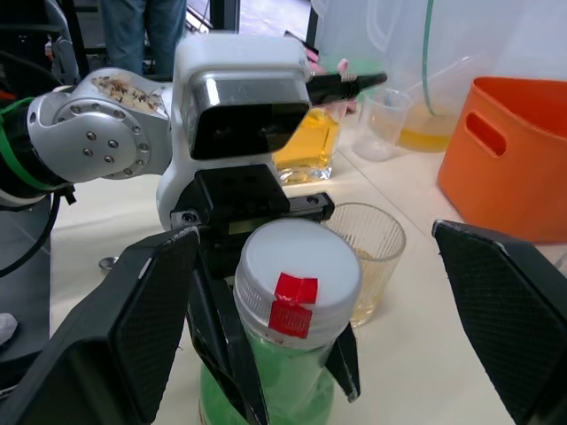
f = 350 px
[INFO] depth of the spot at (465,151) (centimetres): 44.1
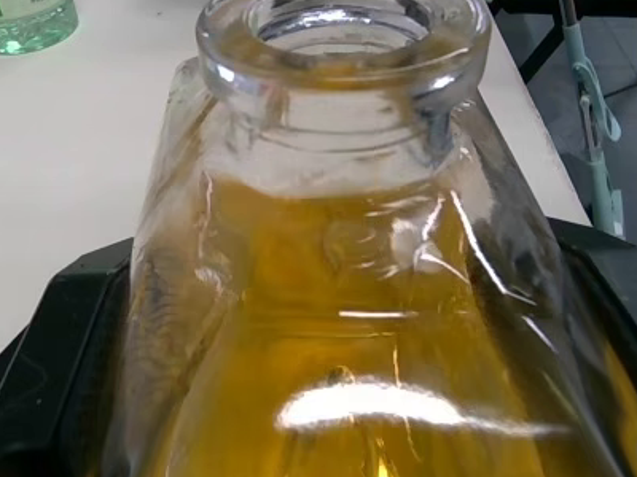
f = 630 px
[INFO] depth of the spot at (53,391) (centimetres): 6.1
